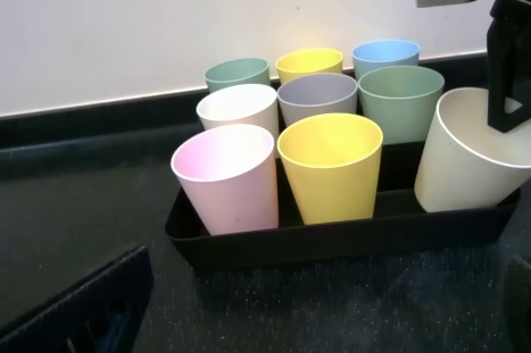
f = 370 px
> To separate the pink cup near <222, 161> from the yellow cup near <329, 144> by inserting the gripper between them, on which side of the pink cup near <222, 161> does it enter in the image, right or left?
right
> If the arm carries something sideways from the white cup near <480, 161> to the yellow cup near <329, 144>, which direction does it move across the picture, left or right?
left
> Moving at the same steady speed straight from the camera, which could the gripper reach first, the mint cup near <401, 89> or the white cup near <480, 161>?
the white cup
> If this shot were displayed unmirrored, unlike a selfie preview, is the mint cup near <401, 89> on the left or right of the pink cup near <222, 161>?
right
